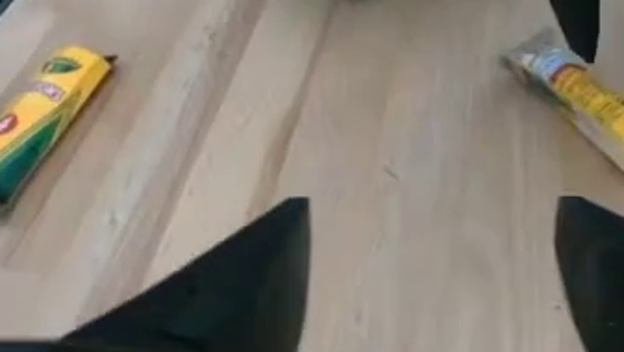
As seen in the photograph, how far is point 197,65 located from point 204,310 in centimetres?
31.7

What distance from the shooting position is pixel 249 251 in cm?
8.4

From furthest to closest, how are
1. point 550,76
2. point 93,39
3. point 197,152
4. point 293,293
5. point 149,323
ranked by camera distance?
point 93,39 → point 197,152 → point 550,76 → point 293,293 → point 149,323

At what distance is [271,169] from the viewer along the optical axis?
0.317 metres

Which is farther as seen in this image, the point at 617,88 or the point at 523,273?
the point at 617,88

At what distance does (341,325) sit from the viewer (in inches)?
10.47

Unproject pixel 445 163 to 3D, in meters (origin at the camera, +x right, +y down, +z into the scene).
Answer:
(0.068, -0.006, 0.301)

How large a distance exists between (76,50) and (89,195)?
9.5cm

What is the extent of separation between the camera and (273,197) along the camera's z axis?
0.307 metres

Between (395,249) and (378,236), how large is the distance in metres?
0.010

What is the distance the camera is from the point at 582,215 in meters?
0.094

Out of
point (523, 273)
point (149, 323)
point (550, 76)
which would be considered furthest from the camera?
point (550, 76)

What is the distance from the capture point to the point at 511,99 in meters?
0.315

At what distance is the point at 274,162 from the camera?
0.320 meters

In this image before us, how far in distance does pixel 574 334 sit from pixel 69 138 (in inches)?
11.05

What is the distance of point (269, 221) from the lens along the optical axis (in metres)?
0.096

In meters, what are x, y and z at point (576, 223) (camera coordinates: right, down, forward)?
(0.043, 0.008, 0.094)

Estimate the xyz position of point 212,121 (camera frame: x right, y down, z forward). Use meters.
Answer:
(-0.055, -0.031, 0.342)

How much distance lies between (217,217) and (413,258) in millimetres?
99

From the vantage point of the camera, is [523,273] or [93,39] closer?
[523,273]

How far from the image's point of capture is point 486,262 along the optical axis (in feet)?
0.882

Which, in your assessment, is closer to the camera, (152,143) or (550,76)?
(550,76)

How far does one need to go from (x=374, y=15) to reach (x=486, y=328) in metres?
0.204
